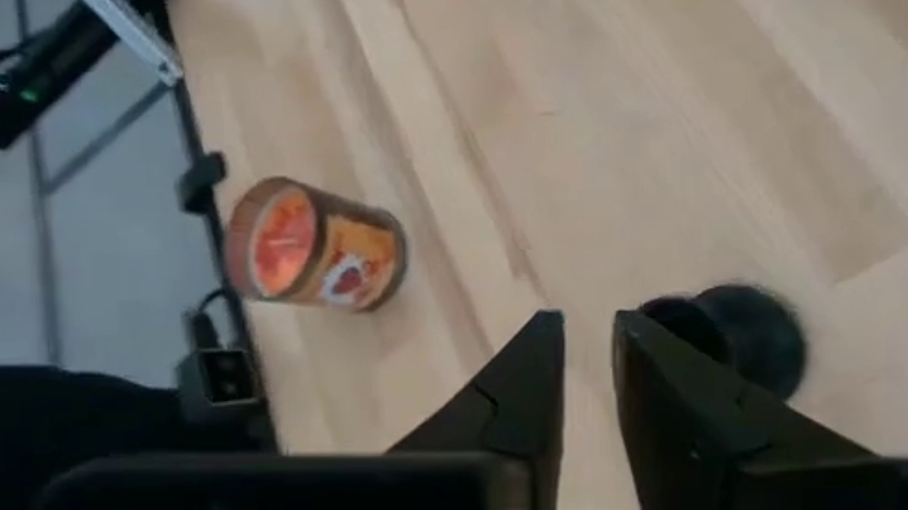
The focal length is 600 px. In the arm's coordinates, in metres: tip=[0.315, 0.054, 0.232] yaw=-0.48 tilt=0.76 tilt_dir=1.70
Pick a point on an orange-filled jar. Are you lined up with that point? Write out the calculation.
Orange-filled jar: pixel (315, 246)
Where the gripper would land, going straight down: (761, 363)
Gap right in the image ~ -0.227 m
Gap up in the image ~ 0.067 m
Image right, in the arm's axes = (cos(yaw), sin(yaw)) = (cos(-0.48), sin(-0.48)) = (0.887, -0.462)
Image up, in the arm's axes = (-sin(yaw), cos(yaw)) = (0.462, 0.887)
Move = gap right * image right + gap up * image up = -0.227 * (0.887, -0.462) + 0.067 * (0.462, 0.887) = (-0.170, 0.164) m
Target = tip + move = (0.315, 0.054) + (-0.170, 0.164) = (0.145, 0.218) m
Length of the move = sqrt((-0.170)**2 + 0.164**2) = 0.236 m
Lined up (within 0.02 m)? 0.236 >= 0.02, so no
